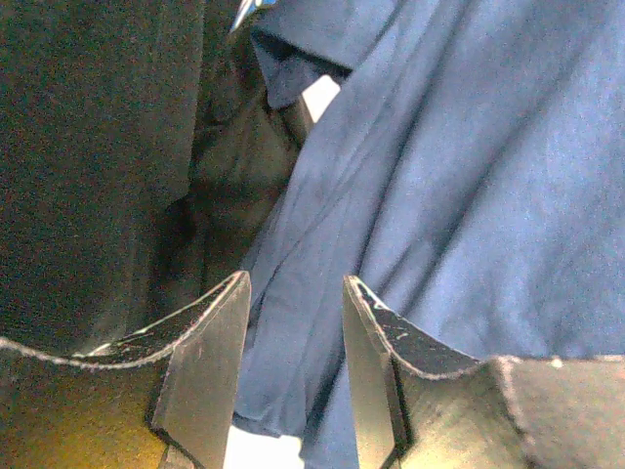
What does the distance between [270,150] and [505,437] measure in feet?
1.04

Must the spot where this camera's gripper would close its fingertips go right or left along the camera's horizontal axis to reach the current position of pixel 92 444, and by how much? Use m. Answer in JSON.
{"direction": "left", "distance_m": 0.023}

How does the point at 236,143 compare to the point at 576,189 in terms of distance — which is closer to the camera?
the point at 576,189

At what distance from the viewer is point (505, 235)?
24.5cm

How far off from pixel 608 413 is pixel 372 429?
0.06 metres

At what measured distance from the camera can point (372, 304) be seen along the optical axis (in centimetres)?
10.8

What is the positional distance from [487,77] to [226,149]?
209 mm

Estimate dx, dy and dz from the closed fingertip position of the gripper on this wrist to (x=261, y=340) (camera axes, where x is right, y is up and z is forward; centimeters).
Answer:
(-3.5, -6.8, 16.6)

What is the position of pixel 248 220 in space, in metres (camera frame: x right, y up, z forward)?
(-0.055, 0.015, 0.337)

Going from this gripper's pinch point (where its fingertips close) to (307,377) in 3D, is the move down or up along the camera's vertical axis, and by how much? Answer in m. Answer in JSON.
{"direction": "down", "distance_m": 0.104}

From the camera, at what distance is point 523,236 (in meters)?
0.24

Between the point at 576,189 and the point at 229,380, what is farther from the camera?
the point at 576,189

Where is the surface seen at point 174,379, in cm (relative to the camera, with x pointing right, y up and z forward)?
(-2.5, -2.6, 6.9)

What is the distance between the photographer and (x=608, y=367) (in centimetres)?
3.3

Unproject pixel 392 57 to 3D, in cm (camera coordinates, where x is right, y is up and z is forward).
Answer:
(5.3, 11.8, 24.9)

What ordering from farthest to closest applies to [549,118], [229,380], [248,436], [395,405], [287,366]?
1. [248,436]
2. [287,366]
3. [549,118]
4. [229,380]
5. [395,405]

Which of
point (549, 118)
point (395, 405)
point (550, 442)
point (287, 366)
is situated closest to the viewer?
point (550, 442)

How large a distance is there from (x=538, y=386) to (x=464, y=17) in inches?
10.93

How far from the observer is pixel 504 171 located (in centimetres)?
24.0

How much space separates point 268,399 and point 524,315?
21.7cm

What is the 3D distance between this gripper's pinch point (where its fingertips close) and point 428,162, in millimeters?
134

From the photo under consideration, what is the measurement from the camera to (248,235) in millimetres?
336

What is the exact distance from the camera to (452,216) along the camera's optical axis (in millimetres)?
238

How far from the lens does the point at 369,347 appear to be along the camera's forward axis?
0.277 feet

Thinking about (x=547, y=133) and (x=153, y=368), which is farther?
(x=547, y=133)

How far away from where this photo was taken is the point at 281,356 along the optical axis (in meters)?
0.32

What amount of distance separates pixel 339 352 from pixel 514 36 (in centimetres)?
25.7
